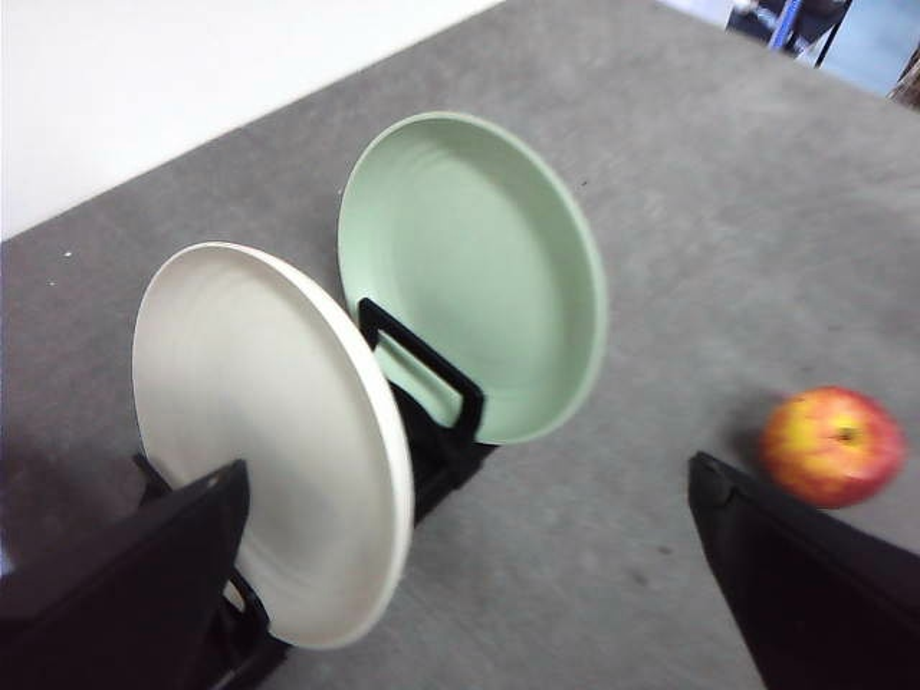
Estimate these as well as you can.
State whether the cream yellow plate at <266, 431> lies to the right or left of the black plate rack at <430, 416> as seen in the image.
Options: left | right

left

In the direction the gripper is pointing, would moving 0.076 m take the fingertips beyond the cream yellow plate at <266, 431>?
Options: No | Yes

No

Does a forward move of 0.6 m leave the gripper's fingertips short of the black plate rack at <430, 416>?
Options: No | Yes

No

